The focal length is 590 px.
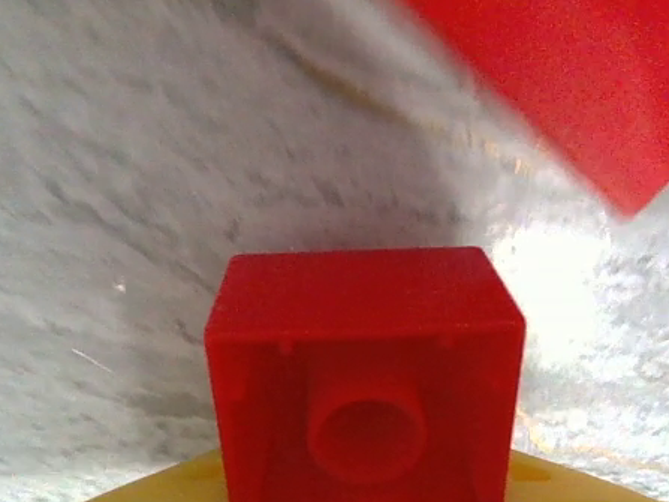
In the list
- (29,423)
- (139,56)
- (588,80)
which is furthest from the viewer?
(29,423)

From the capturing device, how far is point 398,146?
0.080 meters

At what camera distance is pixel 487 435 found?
59mm

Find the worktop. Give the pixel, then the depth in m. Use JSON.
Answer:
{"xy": [48, 243], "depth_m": 0.082}

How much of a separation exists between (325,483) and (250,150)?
4.3cm

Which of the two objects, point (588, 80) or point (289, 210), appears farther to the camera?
point (289, 210)

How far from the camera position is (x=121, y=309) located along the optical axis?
0.087 meters

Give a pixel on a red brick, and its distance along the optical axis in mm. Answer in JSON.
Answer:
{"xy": [364, 348], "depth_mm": 56}

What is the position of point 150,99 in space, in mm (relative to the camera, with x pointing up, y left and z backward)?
(19, 23, -75)

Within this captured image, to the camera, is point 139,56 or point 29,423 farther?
point 29,423

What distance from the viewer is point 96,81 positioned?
7.3 centimetres

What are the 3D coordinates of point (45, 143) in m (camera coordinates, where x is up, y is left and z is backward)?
(0.014, 0.037, -0.076)

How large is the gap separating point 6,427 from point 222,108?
6.2cm

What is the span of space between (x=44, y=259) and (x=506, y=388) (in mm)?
64

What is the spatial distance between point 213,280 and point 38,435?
1.59 inches

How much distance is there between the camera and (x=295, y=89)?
76 millimetres

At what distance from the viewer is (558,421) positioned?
10.4 centimetres

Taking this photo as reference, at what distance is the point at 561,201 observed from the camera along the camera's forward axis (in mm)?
86

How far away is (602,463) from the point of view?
0.361ft
